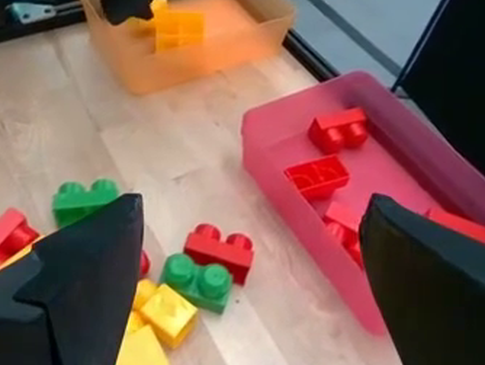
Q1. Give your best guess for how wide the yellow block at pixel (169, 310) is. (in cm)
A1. Approx. 4.3 centimeters

